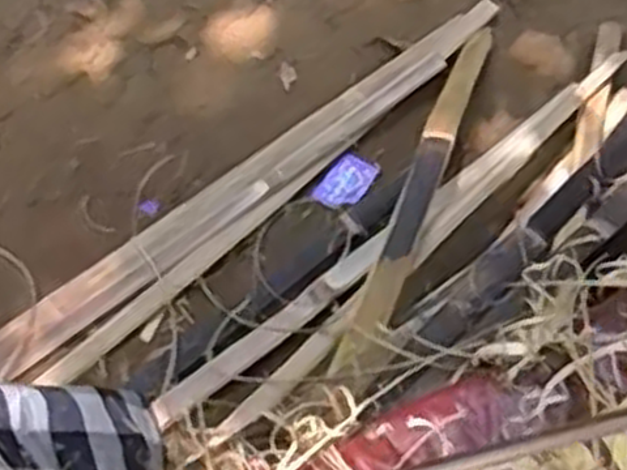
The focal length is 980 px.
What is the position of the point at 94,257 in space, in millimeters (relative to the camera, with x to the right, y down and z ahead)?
(-276, 27, 1260)

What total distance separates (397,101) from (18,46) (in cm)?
57.1

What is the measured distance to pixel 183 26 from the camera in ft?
4.704

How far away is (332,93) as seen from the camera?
52.77 inches

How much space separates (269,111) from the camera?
133.8cm

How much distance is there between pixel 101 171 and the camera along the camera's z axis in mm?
1315

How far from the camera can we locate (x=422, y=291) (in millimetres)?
1041

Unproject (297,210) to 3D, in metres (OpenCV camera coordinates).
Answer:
(-0.020, -0.032, 1.238)

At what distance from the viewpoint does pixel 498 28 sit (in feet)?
4.385

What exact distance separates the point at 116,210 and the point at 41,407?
725 millimetres

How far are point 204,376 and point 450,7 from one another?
0.638 m

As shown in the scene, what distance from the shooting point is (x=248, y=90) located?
1.363m

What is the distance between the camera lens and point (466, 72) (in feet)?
4.166

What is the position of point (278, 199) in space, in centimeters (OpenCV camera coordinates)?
(-4.3, -4.7, 124.6)

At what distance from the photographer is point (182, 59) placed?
1399 millimetres
